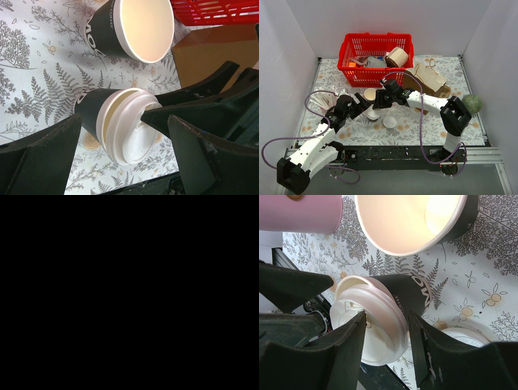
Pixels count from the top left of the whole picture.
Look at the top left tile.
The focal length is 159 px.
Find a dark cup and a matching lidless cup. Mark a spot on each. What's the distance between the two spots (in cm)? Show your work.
Dark cup: at (91, 107), depth ≈ 19.3 cm
Matching lidless cup: at (141, 24), depth ≈ 18.9 cm
Gap across the image ≈ 11.7 cm
Depth gap = 19.3 − 18.9 = 0.4 cm
Distance = √(gap across the image² + depth gap²) = √(11.7² + 0.4²) = 11.7 cm
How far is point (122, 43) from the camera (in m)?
0.167
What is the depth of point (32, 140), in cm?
8.4
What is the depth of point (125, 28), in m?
0.158
